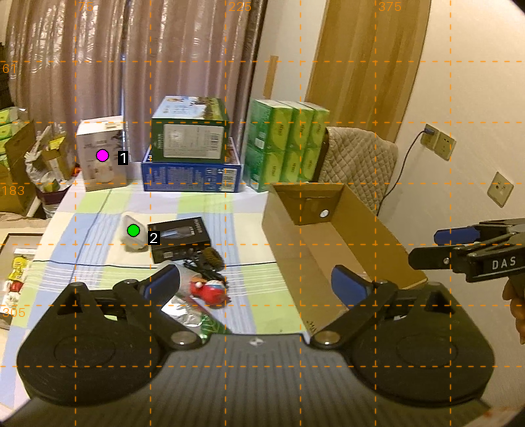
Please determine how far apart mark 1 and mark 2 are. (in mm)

Best guess: 264 mm.

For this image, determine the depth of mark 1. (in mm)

The camera is 556 mm from mark 1.

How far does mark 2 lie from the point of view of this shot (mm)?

Maybe 465 mm.

